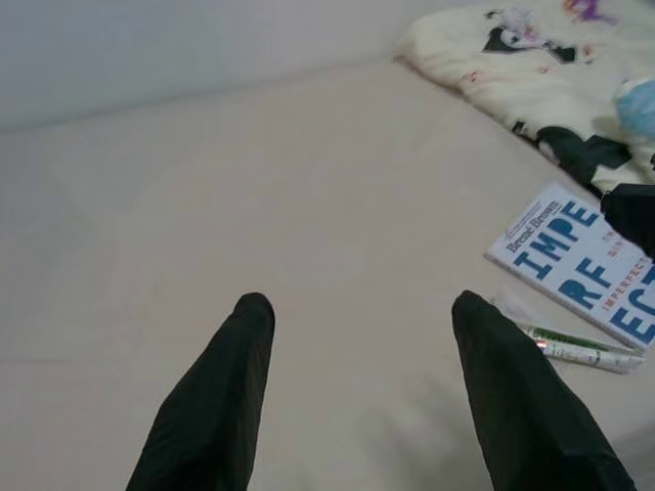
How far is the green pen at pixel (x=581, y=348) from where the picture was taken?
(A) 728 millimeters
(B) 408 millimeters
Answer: B
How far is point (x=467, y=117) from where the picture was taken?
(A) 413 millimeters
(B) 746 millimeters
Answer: B
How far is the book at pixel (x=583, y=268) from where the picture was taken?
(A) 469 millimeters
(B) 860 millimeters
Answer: A
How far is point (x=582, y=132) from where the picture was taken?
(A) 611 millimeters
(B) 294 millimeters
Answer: A
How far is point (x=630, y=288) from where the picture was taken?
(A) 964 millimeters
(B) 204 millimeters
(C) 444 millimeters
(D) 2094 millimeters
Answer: C
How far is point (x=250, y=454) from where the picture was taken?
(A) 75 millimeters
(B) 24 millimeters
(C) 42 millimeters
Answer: A
